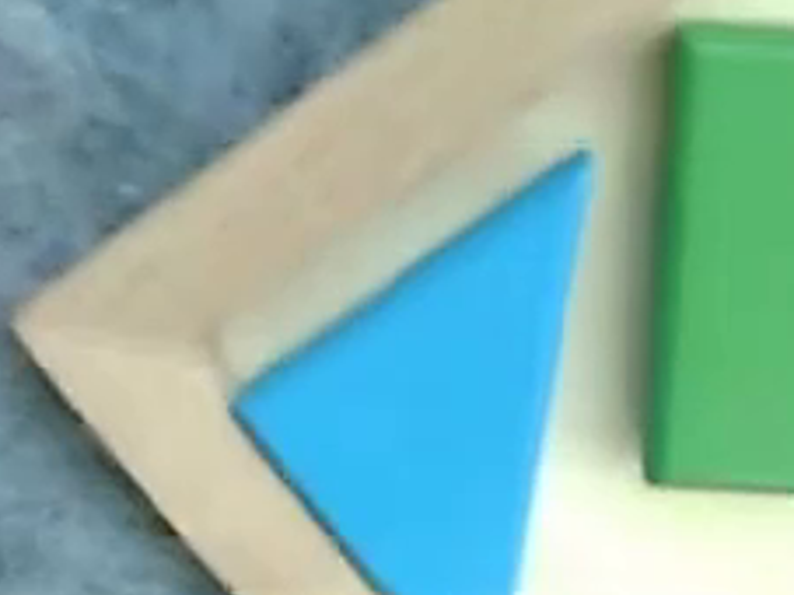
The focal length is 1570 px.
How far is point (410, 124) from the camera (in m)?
0.12
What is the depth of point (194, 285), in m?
0.12
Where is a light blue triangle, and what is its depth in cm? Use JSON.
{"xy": [400, 421], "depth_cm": 12.9}
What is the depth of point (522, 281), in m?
0.12
